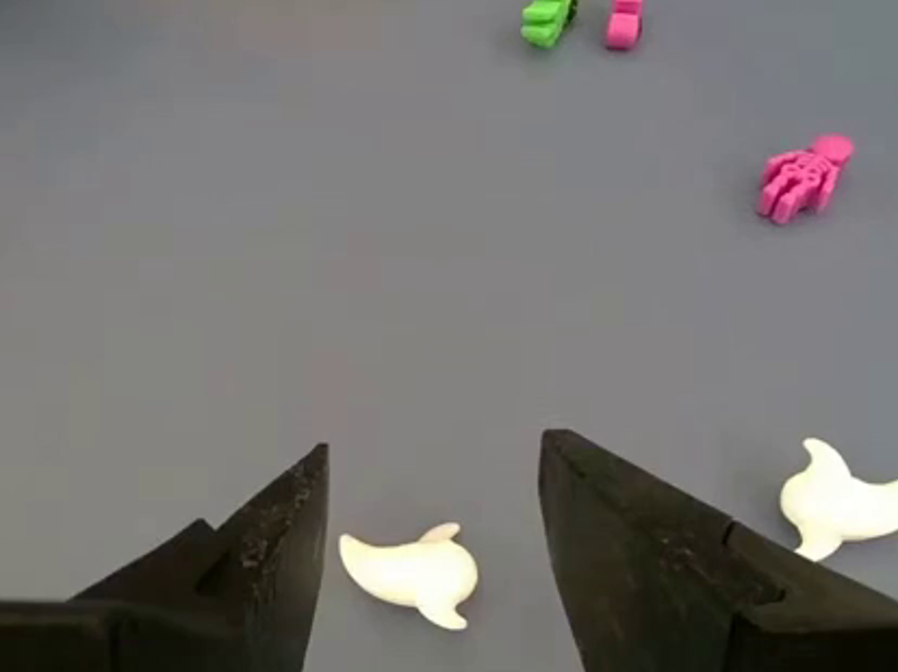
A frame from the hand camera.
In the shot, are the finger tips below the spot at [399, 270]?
Yes.
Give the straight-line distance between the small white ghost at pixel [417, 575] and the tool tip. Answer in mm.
About 49mm straight-line.
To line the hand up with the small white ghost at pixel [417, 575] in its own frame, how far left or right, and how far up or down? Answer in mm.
The gripper should go 3mm to the right and 41mm down.
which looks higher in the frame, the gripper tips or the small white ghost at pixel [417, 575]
The gripper tips are higher in the frame.
